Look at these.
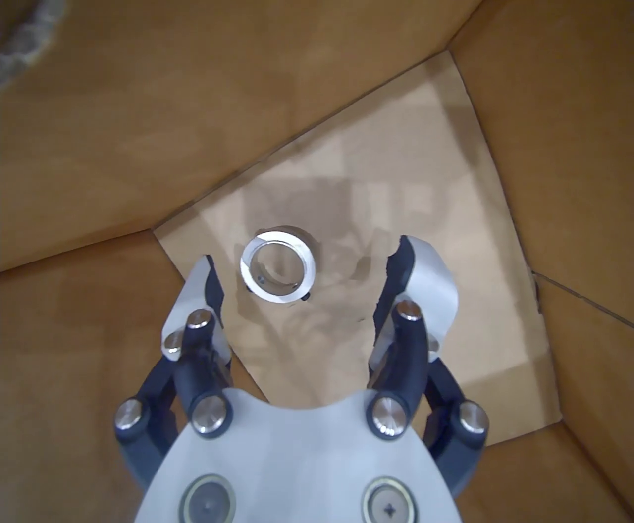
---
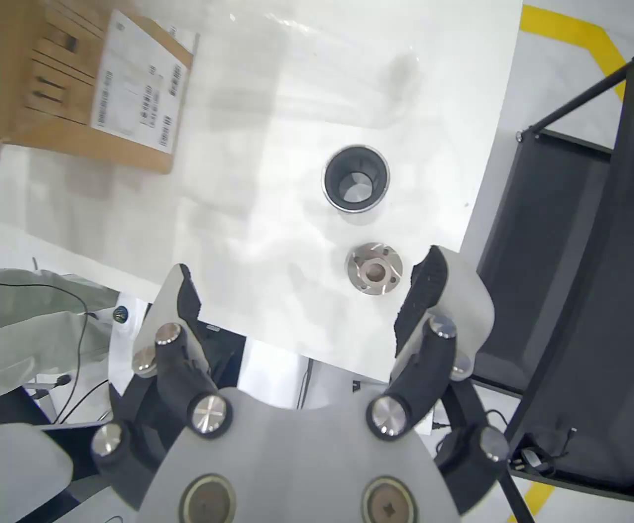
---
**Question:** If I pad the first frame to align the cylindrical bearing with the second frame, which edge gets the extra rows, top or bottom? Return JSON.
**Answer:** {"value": "bottom"}

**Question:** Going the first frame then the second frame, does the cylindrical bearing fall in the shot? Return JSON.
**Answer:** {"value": "no"}

